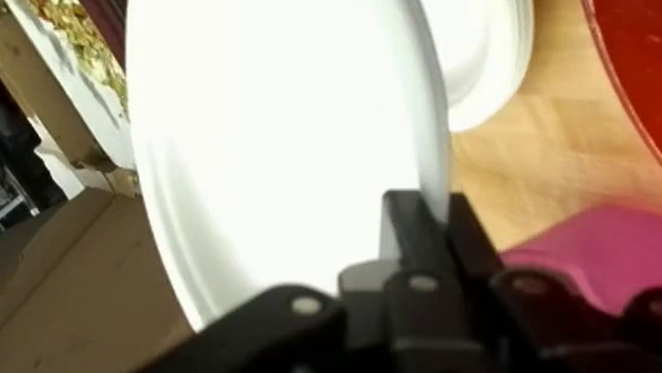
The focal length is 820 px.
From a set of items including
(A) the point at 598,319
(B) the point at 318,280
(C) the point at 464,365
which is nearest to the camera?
(C) the point at 464,365

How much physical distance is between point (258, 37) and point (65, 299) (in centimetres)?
73.8

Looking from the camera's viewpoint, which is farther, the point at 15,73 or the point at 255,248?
the point at 15,73

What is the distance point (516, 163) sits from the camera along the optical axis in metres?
0.356

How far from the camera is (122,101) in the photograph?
0.725 meters

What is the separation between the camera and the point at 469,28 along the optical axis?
30.3 centimetres

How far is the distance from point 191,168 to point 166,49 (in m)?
0.037

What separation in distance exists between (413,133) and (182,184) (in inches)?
4.31

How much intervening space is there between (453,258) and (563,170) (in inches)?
8.11

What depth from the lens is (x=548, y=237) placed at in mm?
306

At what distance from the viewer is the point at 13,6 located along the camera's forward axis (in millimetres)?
884

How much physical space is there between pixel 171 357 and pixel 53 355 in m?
0.746

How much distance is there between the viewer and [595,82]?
288 millimetres

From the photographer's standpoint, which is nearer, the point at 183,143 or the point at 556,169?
the point at 183,143

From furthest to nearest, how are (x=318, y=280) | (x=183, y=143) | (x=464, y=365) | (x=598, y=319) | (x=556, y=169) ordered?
(x=556, y=169) > (x=183, y=143) > (x=318, y=280) > (x=598, y=319) > (x=464, y=365)

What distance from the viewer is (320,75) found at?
20.8 centimetres

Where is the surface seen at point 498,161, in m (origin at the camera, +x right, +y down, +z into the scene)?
(0.073, -0.011, 0.365)

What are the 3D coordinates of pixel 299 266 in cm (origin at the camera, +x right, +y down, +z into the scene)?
(-0.9, 2.2, 22.9)

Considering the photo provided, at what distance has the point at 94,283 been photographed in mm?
858

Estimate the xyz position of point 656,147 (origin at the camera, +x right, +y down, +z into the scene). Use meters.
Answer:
(0.097, -0.012, 0.251)

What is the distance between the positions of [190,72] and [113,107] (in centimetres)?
60.7

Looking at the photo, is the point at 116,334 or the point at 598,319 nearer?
the point at 598,319

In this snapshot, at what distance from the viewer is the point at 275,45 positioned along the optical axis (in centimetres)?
21.5
